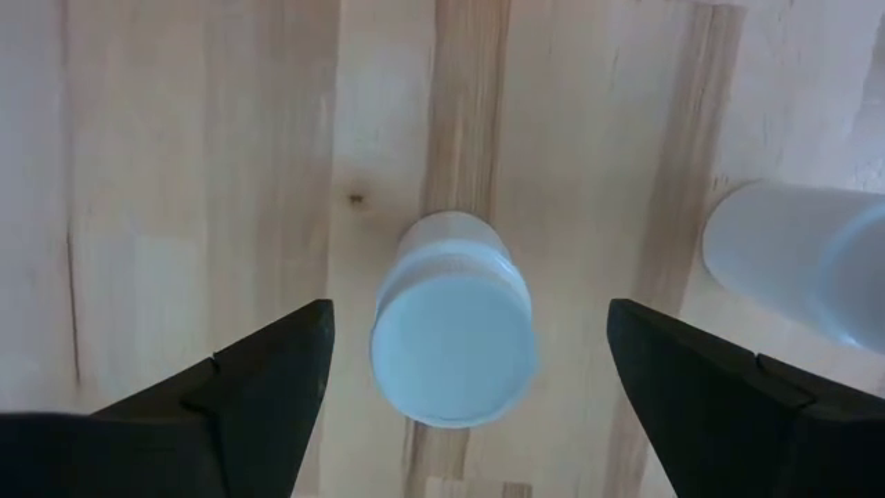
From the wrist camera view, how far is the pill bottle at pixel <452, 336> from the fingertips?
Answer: Something like 1.9 cm.
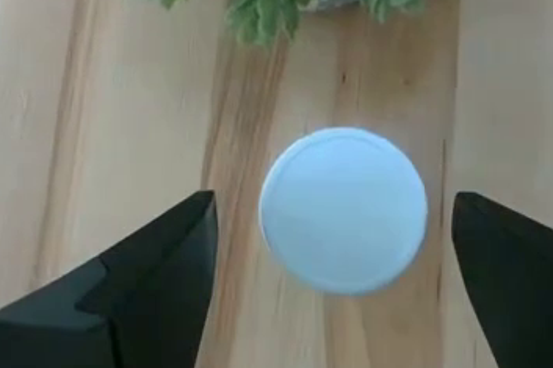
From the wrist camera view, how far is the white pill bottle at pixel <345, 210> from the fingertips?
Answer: Something like 0.2 cm.
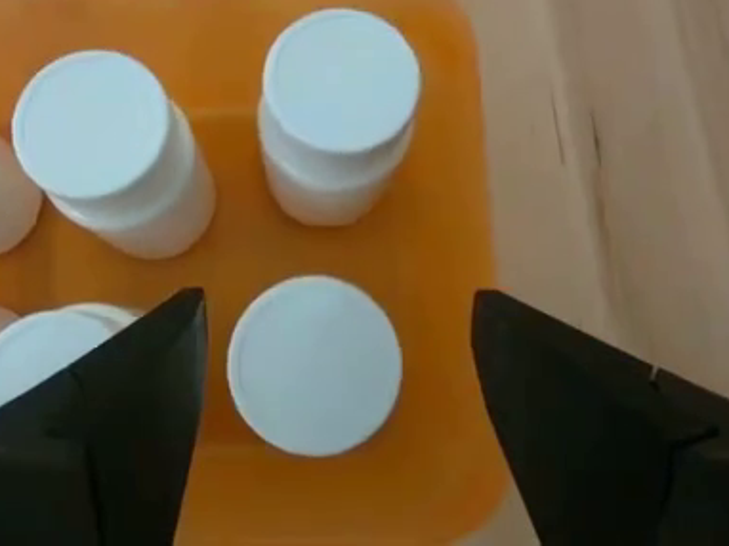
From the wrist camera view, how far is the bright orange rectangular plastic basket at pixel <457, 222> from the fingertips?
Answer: Something like 11.1 cm.
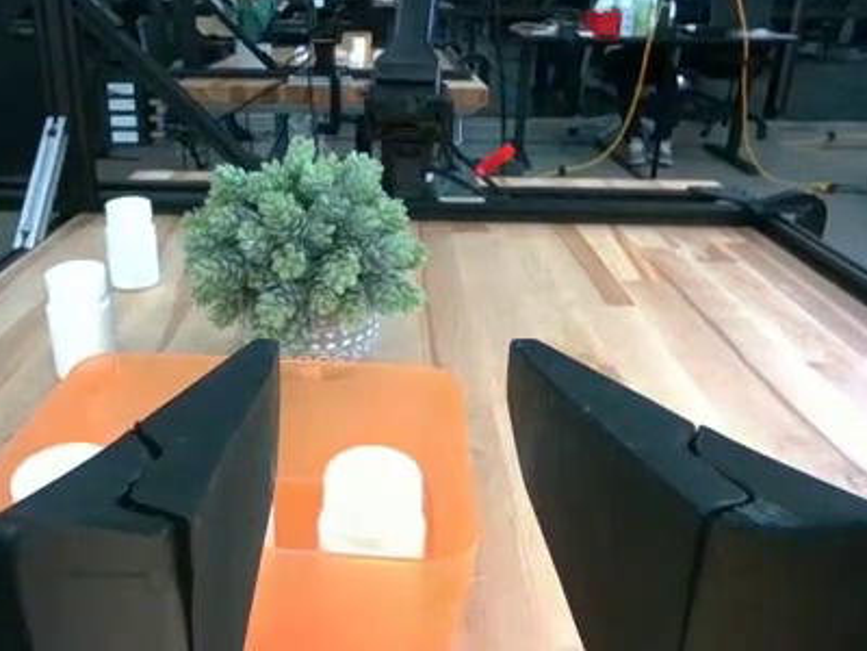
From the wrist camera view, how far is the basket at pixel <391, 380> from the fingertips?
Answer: Something like 23.6 cm.
